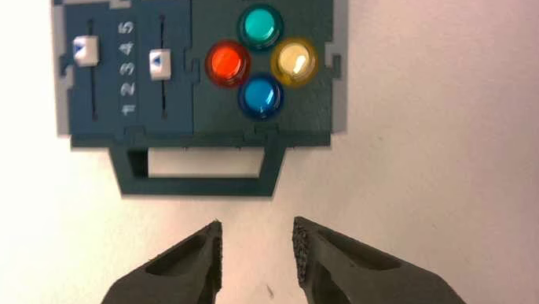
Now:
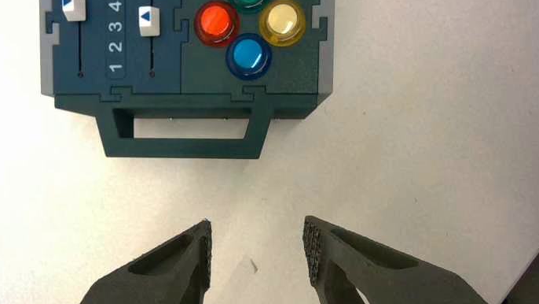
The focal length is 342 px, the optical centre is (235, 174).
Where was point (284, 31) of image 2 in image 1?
[296, 69]
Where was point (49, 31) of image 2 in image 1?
[63, 75]
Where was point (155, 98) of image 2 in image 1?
[168, 138]
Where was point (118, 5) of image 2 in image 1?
[129, 47]
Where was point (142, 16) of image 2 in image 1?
[153, 61]
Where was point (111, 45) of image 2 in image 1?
[123, 88]
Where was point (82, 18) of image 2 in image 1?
[95, 63]
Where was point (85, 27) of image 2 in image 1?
[97, 72]
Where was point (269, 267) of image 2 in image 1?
[284, 292]
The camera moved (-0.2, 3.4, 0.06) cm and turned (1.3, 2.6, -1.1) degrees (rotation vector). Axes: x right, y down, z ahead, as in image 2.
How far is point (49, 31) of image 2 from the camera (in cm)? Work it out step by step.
In image 1: (63, 75)
Lens distortion: small
Corrected for the turn = (63, 75) rotated by (-1.3, -2.6, 1.1) degrees = (46, 78)
Shift in y = 78 - 31 = 47 px
Pixels from centre = 78 - 174 = -96 px
Depth = (focal length · move down - pixels from centre · move ahead) / shift = (342 · 3.4 - (-96) · 0.06) / 47 = (1162.8 - (-5.76)) / 47 = 1168.56 / 47 = 24.9 cm
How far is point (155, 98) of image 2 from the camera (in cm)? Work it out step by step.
In image 1: (168, 138)
Lens distortion: small
Corrected for the turn = (168, 138) rotated by (-1.3, -2.6, 1.1) degrees = (153, 144)
Shift in y = 144 - 98 = 46 px
Pixels from centre = 144 - 174 = -30 px
Depth = (focal length · move down - pixels from centre · move ahead) / shift = (342 · 3.4 - (-30) · 0.06) / 46 = (1162.8 - (-1.8)) / 46 = 1164.6 / 46 = 25.3 cm
